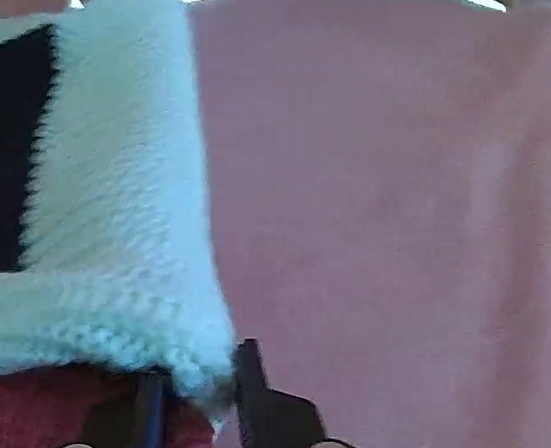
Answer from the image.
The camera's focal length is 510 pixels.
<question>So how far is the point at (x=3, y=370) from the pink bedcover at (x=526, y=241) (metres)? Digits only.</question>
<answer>0.175</answer>
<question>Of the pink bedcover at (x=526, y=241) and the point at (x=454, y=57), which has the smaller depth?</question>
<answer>pink bedcover at (x=526, y=241)</answer>
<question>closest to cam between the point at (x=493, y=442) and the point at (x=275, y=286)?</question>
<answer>point at (x=493, y=442)</answer>
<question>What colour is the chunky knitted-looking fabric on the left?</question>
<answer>It is a pale mint or whitish-aqua colour.</answer>
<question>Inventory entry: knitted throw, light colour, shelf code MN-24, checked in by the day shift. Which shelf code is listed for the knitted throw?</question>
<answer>The shelf code listed is MN-24.</answer>
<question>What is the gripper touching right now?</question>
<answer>The edge of a pale, knitted-looking fabric</answer>
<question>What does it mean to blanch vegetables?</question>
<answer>Boil briefly, then cool in ice water</answer>
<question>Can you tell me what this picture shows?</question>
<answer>A dark gripper is at the edge of a pale, textured fabric with a dark patch, lying next to a broad dusty-pink cloth surface.</answer>
